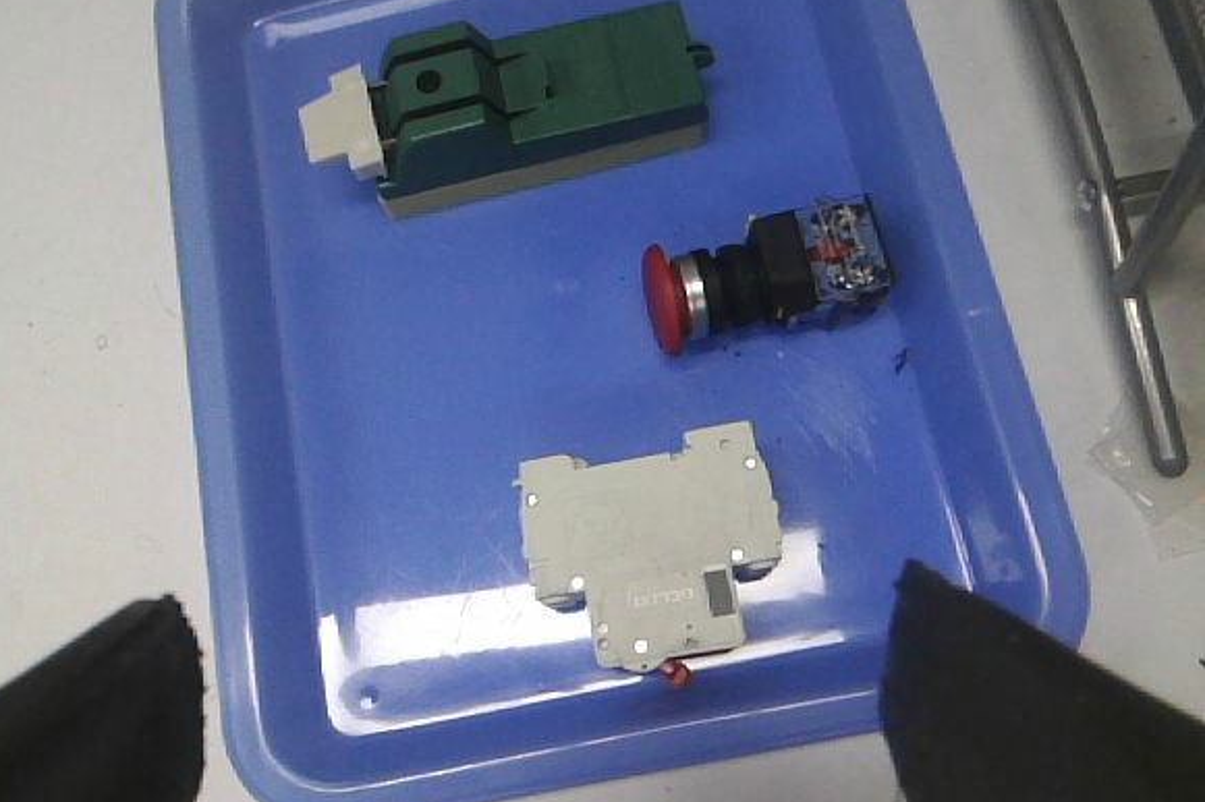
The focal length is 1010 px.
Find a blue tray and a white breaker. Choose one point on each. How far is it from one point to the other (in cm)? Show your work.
Blue tray: pixel (272, 490), depth ~ 34.8 cm
White breaker: pixel (656, 546), depth ~ 30.4 cm
Gap across the image ~ 12.7 cm
Depth gap = 34.8 - 30.4 = 4.4 cm
Total distance = sqrt(gap across the image**2 + depth gap**2) = sqrt(12.7**2 + 4.4**2) = 13.4 cm
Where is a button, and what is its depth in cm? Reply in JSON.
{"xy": [766, 276], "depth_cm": 32.7}
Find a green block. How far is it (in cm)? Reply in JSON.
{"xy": [521, 108], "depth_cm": 35.0}
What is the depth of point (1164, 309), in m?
0.343
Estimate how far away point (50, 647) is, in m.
0.363
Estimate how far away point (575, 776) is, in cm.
30.2
